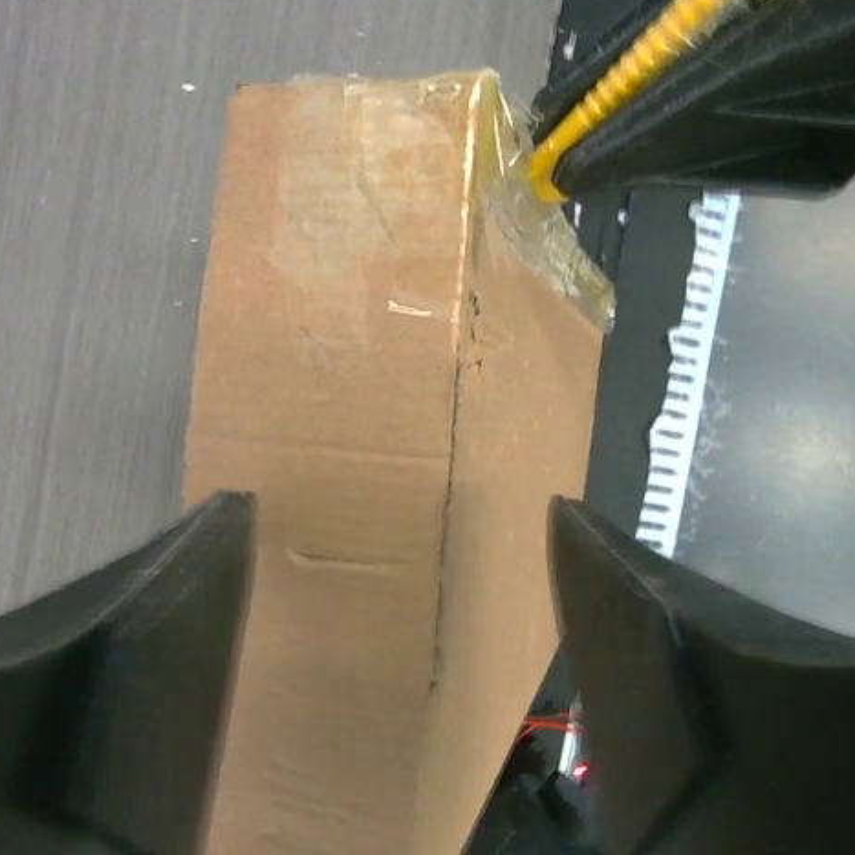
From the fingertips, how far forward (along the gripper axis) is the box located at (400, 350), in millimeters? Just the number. 24
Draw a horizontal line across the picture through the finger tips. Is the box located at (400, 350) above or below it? above
